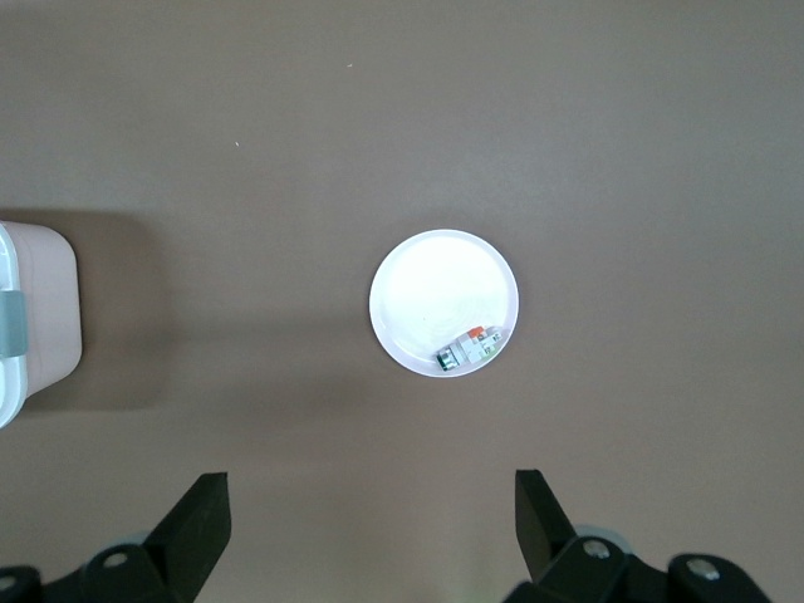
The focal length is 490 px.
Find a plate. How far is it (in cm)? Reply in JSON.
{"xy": [445, 283], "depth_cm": 61.1}
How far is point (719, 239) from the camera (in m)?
0.605
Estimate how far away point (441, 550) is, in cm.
65.7
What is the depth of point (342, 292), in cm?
61.5
